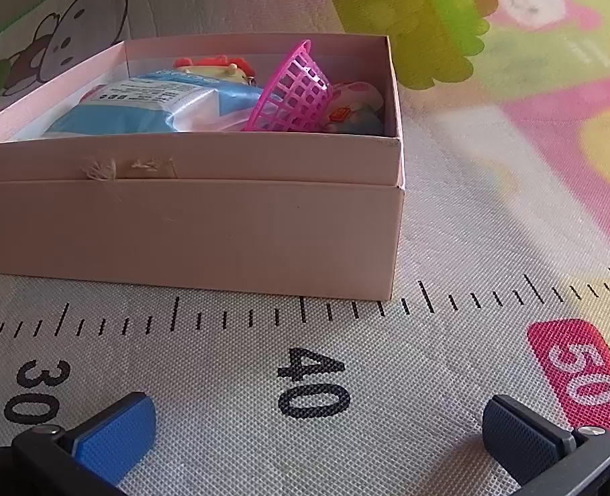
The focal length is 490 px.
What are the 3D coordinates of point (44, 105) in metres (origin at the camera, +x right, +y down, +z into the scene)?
(-0.134, -0.075, 0.225)

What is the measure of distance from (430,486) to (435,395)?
3.5cm

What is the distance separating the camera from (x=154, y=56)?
0.330m

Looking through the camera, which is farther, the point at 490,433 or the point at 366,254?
the point at 366,254

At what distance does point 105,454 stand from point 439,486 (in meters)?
0.092

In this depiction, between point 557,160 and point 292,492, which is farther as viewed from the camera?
point 557,160

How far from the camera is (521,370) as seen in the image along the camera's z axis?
0.162 meters

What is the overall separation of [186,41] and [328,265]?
0.224 meters

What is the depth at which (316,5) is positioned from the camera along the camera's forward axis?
0.468m

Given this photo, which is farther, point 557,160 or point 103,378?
point 557,160

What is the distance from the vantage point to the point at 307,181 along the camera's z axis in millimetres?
168

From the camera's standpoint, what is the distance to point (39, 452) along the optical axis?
7.4 centimetres

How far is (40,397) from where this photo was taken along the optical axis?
0.156 m

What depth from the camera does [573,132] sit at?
1.024 ft

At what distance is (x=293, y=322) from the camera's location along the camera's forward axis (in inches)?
7.36

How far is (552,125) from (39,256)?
13.18 inches

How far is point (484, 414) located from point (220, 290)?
115 millimetres

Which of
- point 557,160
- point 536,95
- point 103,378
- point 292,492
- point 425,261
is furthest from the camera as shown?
point 536,95

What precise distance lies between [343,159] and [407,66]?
296 mm

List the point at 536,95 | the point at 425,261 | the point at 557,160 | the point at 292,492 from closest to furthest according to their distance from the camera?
the point at 292,492 < the point at 425,261 < the point at 557,160 < the point at 536,95

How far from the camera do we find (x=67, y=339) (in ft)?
0.591

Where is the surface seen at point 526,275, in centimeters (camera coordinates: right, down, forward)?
(9.9, 1.1, 20.9)

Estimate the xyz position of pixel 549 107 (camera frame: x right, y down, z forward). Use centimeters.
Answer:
(18.5, -11.0, 33.9)
